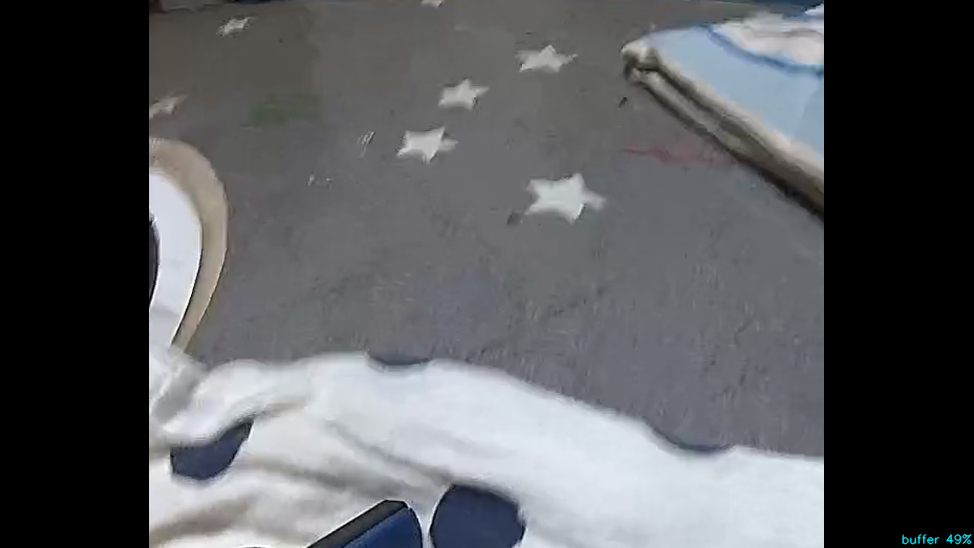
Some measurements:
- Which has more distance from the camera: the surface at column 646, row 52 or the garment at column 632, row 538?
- The surface at column 646, row 52 is deeper.
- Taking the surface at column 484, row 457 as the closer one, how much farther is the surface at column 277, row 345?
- 9 centimetres, approximately.
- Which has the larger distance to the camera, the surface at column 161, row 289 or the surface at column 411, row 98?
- The surface at column 411, row 98 is the more distant one.
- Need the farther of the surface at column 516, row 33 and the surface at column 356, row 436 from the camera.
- The surface at column 516, row 33 is further away.
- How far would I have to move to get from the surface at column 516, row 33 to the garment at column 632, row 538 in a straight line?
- Around 33 centimetres.
